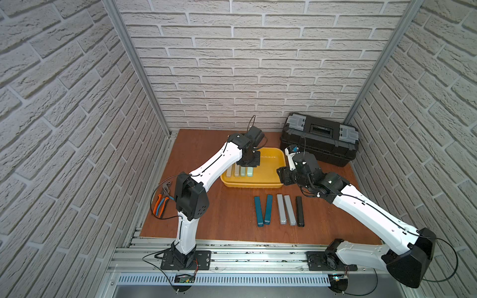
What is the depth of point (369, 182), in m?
0.984
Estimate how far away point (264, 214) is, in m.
0.862
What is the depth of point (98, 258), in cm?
68.5
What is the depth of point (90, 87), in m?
0.629
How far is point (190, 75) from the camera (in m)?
0.959
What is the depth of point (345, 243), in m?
0.643
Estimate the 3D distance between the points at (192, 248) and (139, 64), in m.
0.877
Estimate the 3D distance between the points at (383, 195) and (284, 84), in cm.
75.1
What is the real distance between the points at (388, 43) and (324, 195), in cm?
80.8
